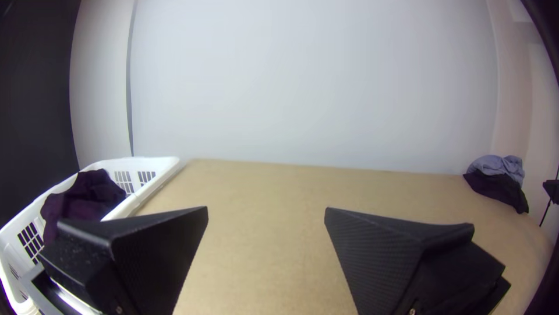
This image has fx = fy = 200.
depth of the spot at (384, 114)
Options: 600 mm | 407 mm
600 mm
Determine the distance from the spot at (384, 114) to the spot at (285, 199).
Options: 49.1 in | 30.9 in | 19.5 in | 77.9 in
19.5 in
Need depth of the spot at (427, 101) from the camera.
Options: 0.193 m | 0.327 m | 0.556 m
0.556 m
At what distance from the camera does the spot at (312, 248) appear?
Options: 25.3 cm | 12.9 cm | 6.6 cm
25.3 cm
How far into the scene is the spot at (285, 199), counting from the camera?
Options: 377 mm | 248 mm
377 mm
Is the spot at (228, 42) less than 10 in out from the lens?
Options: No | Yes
No
